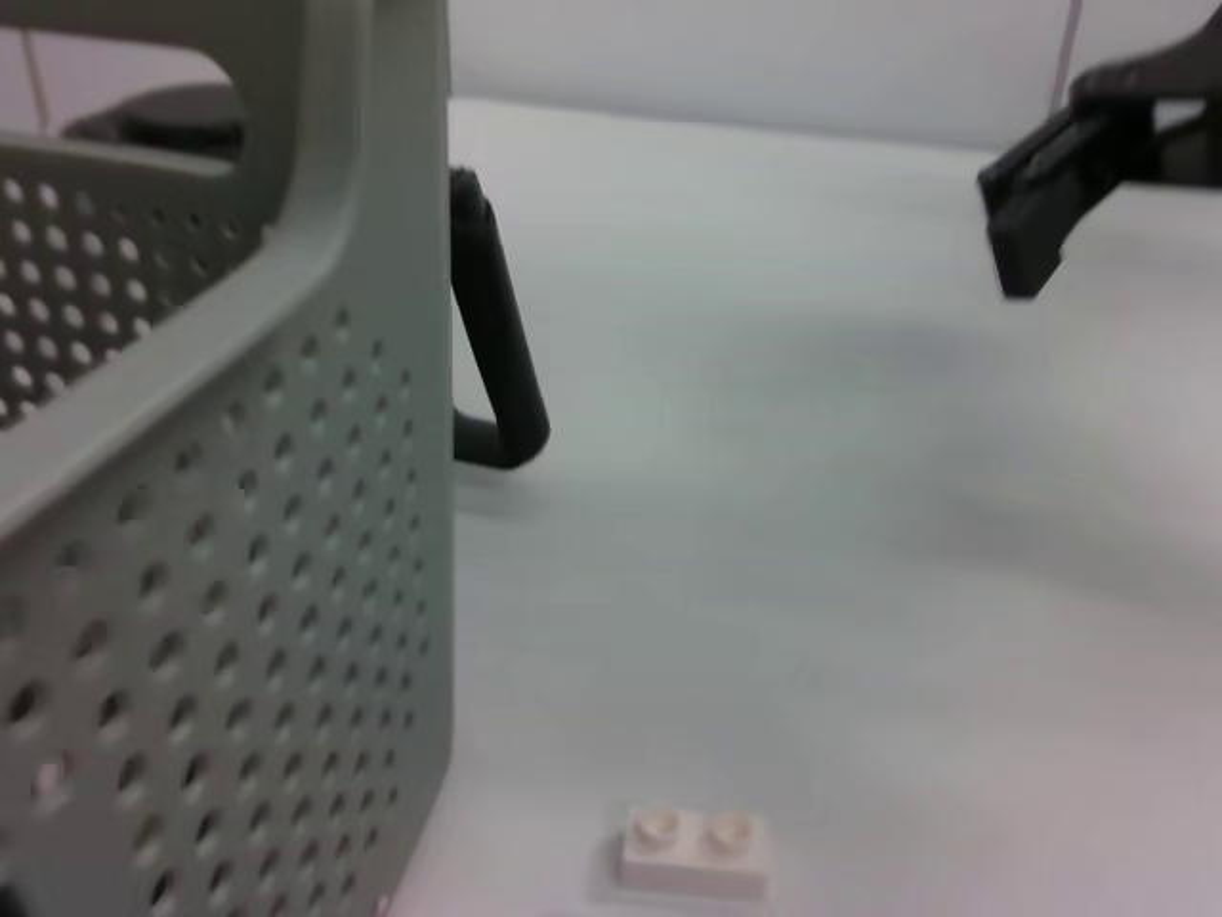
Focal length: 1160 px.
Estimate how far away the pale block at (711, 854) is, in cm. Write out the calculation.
True size ≈ 3.2 cm
Edge pixels: (619, 846), (769, 860)
Size in pixels = √((769 - 619)² + (860 - 846)²) = 151 px
Depth = focal length × true size / size in pixels = 1160 × 3.2 / 151 = 24.6 cm
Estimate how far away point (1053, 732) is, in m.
0.294
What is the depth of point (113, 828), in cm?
13.4
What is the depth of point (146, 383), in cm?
11.8
